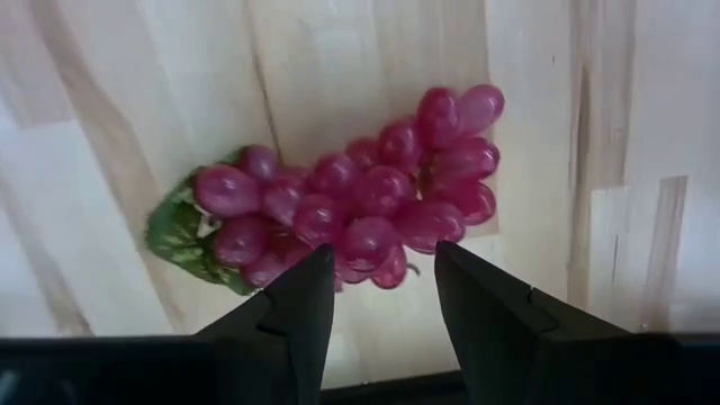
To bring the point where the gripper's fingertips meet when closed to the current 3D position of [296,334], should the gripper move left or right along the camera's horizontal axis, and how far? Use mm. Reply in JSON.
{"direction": "left", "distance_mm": 21}

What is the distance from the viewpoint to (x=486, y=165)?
0.13m

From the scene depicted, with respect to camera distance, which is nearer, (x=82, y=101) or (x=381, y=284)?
(x=381, y=284)

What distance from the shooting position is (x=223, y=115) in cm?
16.2

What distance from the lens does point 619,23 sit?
0.479 feet

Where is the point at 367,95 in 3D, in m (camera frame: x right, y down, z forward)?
(0.004, -0.045, 0.158)

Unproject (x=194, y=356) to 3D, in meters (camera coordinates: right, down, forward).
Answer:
(-0.015, 0.015, 0.034)

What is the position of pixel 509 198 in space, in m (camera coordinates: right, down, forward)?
(0.072, -0.001, 0.173)

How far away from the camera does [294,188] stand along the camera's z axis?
5.18 inches

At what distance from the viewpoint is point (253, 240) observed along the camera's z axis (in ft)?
0.44

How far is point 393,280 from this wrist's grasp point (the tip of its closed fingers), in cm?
2.9

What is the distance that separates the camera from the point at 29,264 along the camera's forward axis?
0.19 metres

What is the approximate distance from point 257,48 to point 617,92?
6.07 inches

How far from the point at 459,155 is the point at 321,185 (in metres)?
0.05

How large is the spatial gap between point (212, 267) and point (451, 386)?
0.15 meters

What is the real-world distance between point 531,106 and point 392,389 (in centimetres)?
16.5

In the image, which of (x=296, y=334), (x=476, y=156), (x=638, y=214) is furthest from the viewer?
(x=638, y=214)

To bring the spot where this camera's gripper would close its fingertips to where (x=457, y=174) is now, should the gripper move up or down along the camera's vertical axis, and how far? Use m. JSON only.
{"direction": "up", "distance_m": 0.027}

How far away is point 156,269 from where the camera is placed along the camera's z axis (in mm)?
191

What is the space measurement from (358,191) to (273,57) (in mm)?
72

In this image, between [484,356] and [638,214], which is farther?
[638,214]

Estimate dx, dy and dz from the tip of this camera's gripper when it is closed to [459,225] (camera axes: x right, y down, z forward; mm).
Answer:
(23, -10, 12)

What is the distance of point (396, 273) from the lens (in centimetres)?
13.3

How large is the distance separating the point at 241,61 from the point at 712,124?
0.677 ft

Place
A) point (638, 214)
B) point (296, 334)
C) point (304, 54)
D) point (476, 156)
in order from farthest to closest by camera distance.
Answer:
point (638, 214) → point (304, 54) → point (476, 156) → point (296, 334)

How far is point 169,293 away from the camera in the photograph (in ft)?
0.64

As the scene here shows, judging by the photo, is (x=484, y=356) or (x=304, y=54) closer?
(x=484, y=356)
